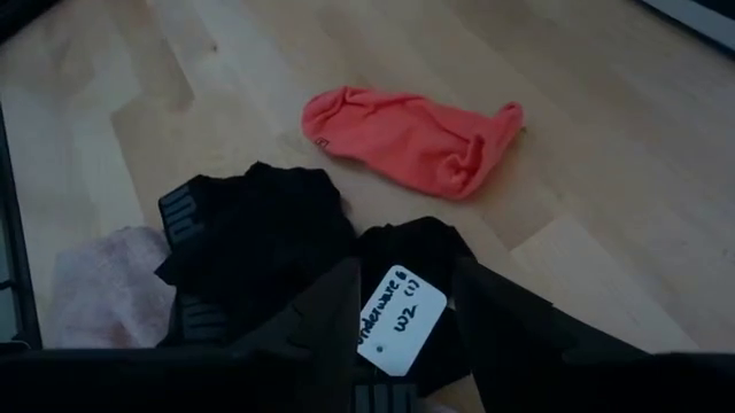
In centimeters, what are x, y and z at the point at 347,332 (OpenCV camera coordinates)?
(-0.5, 2.7, 8.0)

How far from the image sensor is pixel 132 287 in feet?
0.79

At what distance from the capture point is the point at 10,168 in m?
0.38

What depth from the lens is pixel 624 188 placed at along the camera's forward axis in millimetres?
221

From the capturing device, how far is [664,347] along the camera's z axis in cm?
19.1

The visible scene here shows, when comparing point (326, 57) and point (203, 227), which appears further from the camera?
point (326, 57)

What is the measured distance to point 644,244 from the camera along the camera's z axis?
8.21 inches

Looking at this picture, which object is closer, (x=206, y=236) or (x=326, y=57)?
(x=206, y=236)

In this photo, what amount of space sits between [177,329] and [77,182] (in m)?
0.23

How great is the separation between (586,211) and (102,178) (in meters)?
0.40

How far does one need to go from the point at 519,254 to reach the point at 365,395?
122 millimetres

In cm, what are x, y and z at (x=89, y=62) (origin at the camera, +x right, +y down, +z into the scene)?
(-31.1, -16.1, 40.3)

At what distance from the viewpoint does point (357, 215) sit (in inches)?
10.24

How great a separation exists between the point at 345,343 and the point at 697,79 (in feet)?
0.93

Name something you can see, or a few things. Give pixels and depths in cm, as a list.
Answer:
- tagged black garment (258,246): 22.7 cm

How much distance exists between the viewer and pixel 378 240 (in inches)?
8.77

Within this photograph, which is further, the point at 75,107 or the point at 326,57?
the point at 75,107

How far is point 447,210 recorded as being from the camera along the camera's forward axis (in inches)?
9.64
